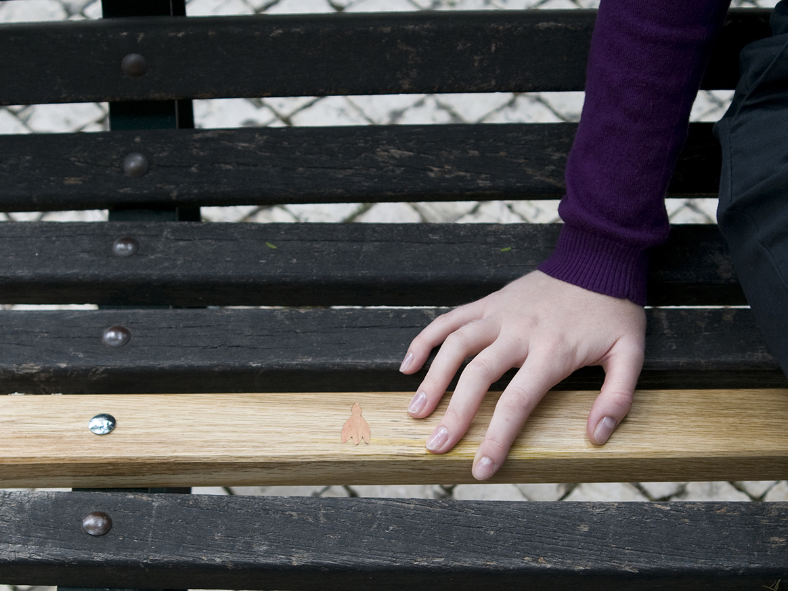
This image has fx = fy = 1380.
what length is the purple sweater cuff at (599, 265)
Answer in a sentence.
=> The actual length of the purple sweater cuff at (599, 265) is close to 7.5 cm.
